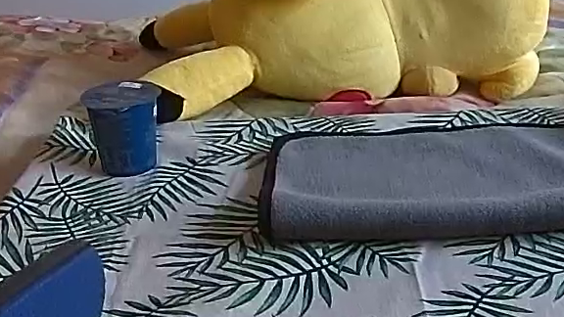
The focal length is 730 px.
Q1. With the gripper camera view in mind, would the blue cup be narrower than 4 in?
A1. Yes

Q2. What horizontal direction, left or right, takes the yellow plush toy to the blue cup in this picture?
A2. Left

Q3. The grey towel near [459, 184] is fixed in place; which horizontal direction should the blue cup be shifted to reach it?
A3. Right

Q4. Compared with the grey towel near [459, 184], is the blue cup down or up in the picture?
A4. Up

